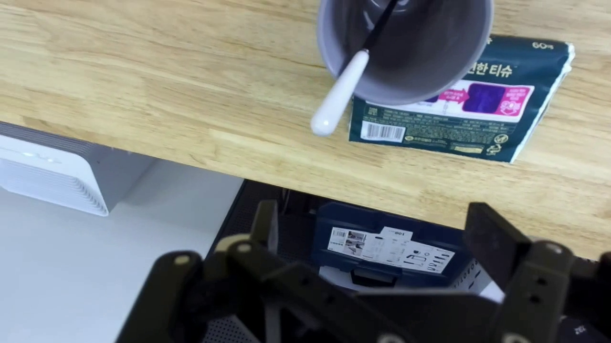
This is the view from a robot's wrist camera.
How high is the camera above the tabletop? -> It's 310 mm up.
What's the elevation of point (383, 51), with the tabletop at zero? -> Its height is 72 mm.
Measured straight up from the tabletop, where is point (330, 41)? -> Its height is 121 mm.
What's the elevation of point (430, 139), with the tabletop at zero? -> It's 27 mm up.
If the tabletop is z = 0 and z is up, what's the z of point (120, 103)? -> Its height is 0 mm.
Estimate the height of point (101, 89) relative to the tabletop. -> Its height is 0 mm.
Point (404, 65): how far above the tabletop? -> It's 90 mm up.
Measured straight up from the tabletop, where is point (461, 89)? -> It's 31 mm up.
